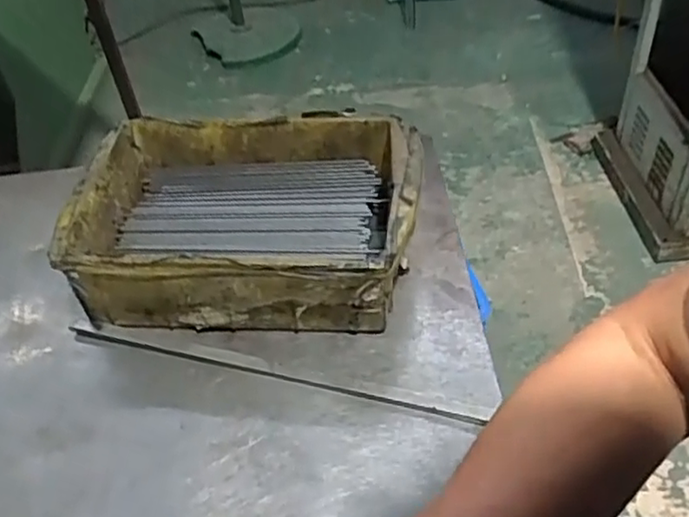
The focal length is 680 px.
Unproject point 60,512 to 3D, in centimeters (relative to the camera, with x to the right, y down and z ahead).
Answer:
(-17.1, 15.3, 40.7)

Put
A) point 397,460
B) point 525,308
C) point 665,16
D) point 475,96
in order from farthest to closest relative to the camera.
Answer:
point 475,96 → point 665,16 → point 525,308 → point 397,460

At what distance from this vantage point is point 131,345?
19.29 inches

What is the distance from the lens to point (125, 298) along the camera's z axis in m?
0.481

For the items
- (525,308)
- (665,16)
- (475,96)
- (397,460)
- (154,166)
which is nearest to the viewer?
(397,460)

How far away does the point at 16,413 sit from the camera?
0.462m

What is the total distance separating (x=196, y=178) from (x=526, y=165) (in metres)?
1.309

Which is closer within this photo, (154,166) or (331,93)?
(154,166)

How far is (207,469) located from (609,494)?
0.767ft

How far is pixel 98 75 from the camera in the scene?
192.0cm

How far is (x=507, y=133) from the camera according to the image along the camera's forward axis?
1.781 m

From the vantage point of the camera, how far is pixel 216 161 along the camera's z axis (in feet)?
1.938

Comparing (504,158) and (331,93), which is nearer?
(504,158)

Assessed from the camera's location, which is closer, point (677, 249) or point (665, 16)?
point (677, 249)

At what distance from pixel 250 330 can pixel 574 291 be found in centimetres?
106.4

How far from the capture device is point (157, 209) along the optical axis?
0.560 metres

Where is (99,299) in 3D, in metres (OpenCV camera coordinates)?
(-0.176, 0.030, 0.485)

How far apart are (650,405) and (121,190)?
42.6cm

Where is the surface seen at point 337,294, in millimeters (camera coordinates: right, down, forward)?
(-4, 24, 452)

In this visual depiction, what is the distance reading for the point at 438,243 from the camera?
0.551 metres

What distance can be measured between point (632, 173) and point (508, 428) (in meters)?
1.374

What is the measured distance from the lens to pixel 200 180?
572 millimetres

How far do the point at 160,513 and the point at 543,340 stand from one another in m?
1.046
